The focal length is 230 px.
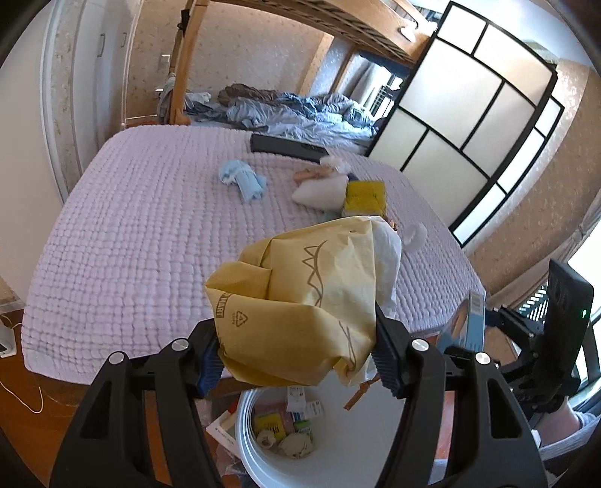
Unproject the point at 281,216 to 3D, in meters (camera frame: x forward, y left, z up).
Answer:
(0.293, 0.018, 0.037)

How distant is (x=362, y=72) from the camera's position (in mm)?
2430

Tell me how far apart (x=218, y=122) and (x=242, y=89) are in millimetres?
764

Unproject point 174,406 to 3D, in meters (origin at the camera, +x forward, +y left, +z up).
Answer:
(0.047, 0.034, -0.045)

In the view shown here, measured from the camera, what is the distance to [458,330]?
0.563 feet

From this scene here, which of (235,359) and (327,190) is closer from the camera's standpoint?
(235,359)

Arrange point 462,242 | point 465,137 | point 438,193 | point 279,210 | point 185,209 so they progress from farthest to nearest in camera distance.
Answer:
1. point 462,242
2. point 438,193
3. point 465,137
4. point 279,210
5. point 185,209

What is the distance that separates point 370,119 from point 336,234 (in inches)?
99.05

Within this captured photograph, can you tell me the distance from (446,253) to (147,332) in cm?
49.3

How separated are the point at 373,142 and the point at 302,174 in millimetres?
1204

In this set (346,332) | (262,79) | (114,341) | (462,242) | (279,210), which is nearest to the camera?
(346,332)

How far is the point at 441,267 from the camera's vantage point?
35.5 centimetres

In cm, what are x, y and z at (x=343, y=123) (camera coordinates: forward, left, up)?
(195.9, -45.0, 116.2)

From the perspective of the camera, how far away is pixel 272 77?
90.36 inches

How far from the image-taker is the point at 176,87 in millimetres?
807

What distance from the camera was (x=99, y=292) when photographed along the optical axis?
151 millimetres

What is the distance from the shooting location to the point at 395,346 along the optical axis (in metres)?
0.074

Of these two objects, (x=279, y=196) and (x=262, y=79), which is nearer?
(x=279, y=196)

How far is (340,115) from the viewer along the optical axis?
6.963 feet

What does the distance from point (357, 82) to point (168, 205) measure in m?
3.377

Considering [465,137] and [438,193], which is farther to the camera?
[438,193]

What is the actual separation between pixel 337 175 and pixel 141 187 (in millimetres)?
271

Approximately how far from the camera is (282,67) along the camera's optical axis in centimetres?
222.8
